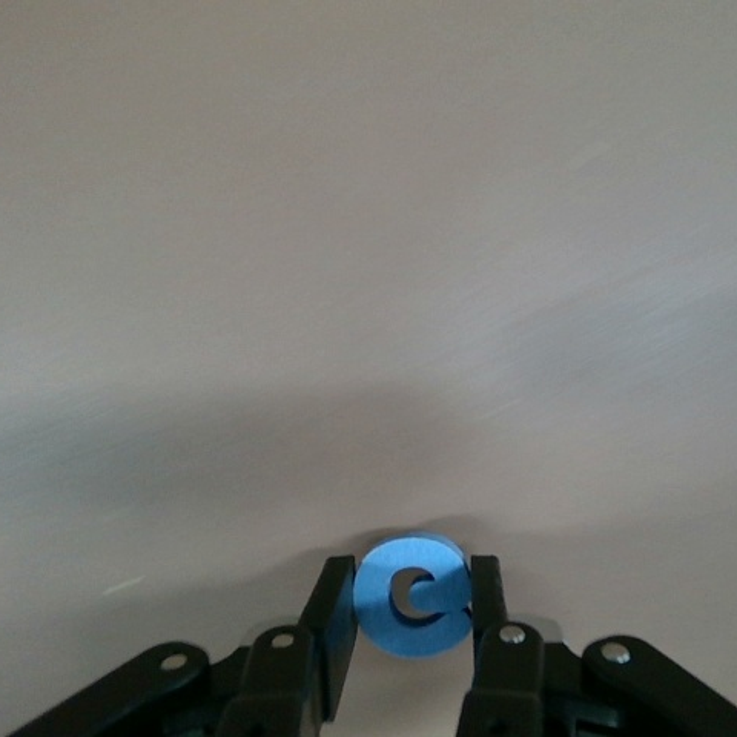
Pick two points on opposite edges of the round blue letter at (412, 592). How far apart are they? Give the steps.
Physical size: about 3.1 cm
Endpoints: (412, 536), (412, 657)
Size in the image = 657 - 536 = 121 px
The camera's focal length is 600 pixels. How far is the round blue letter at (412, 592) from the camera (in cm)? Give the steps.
Distance from the camera = focal length * physical size / size in the image = 600 * 3.1 / 121 = 15.4 cm
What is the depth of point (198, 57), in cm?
17.4
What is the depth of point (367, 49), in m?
0.18
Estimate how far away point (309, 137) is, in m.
0.17
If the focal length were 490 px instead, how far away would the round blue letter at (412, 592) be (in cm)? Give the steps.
Distance from the camera = focal length * physical size / size in the image = 490 * 3.1 / 121 = 12.6 cm
